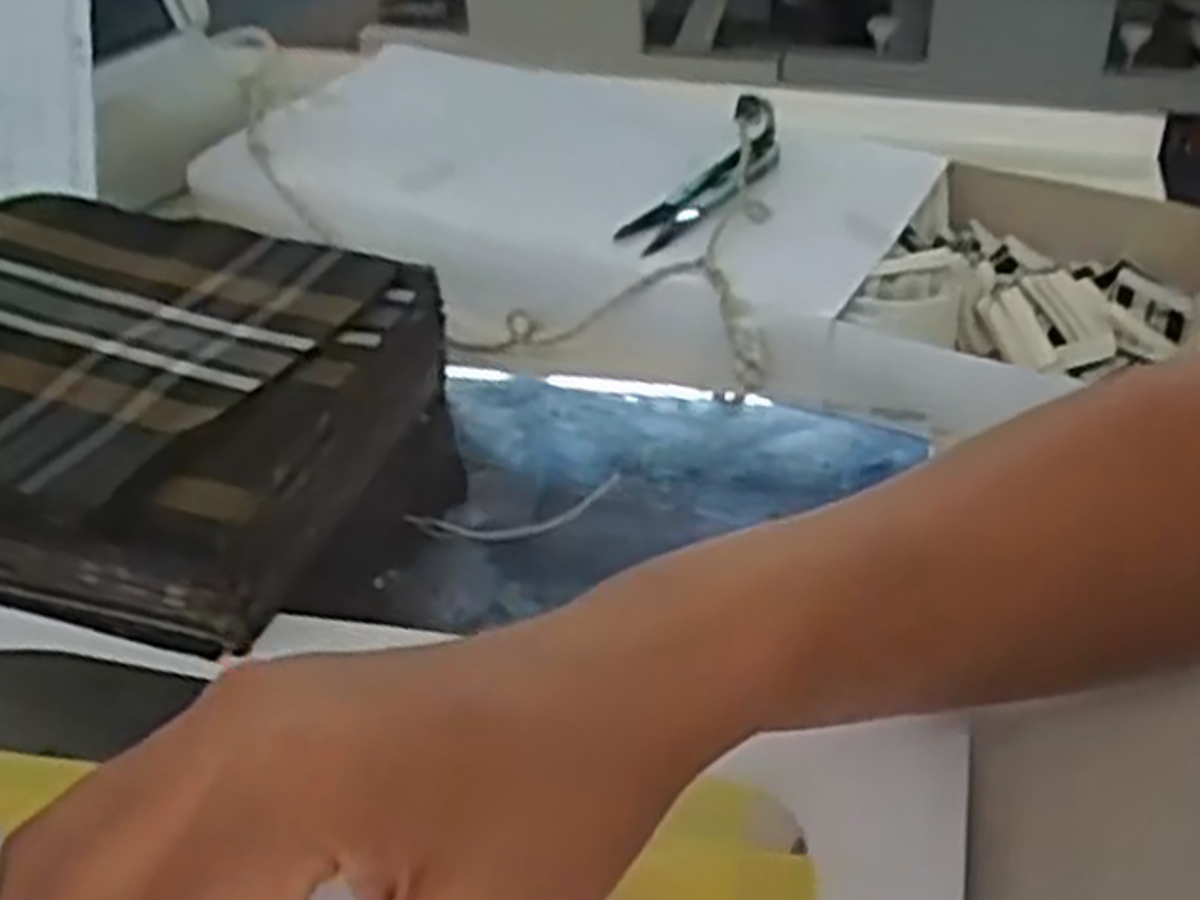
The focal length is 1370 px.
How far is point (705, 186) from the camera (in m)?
0.575
